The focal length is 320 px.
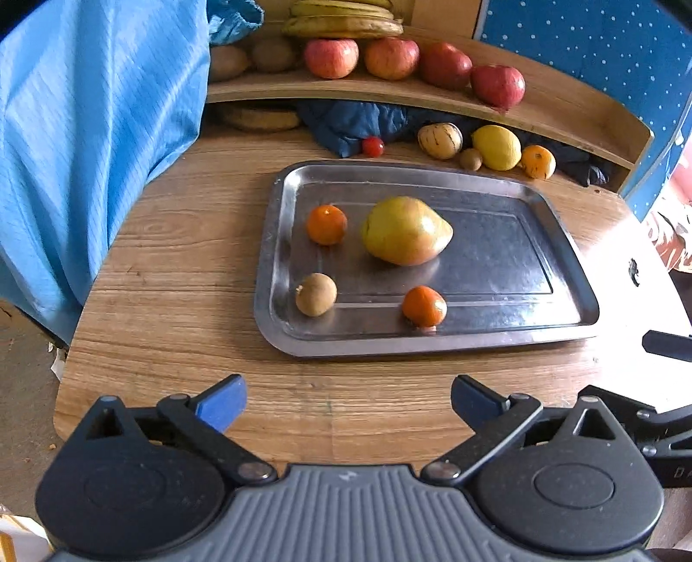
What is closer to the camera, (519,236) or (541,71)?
(519,236)

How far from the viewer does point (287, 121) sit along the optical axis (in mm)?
350

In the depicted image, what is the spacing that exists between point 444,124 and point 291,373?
306 mm

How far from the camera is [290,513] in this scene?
0.157 ft

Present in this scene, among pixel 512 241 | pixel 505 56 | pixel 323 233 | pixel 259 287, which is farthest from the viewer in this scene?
pixel 505 56

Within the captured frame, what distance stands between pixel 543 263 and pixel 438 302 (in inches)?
5.89

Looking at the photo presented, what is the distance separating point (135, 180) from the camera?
254mm

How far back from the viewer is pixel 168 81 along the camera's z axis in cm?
23.5

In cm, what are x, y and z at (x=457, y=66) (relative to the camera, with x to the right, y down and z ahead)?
(12.9, -27.8, 29.2)

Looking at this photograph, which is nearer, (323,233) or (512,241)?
(323,233)

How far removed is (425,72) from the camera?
0.317m

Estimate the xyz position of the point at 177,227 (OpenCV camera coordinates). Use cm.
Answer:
(-16.2, -6.7, 26.3)

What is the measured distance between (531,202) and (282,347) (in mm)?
312

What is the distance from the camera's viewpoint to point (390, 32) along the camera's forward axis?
0.267 meters

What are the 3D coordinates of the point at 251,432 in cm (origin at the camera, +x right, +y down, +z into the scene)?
(-6.1, 8.3, 18.0)

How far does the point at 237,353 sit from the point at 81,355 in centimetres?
14.1

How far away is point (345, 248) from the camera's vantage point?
260 millimetres

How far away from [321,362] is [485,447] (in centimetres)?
15.2

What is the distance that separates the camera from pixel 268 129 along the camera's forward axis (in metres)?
0.351

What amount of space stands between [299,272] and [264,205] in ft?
0.285

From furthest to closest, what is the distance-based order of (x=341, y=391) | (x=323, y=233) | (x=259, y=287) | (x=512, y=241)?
(x=512, y=241), (x=323, y=233), (x=259, y=287), (x=341, y=391)

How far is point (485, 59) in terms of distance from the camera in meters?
0.323

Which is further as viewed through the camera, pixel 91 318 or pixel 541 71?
pixel 541 71
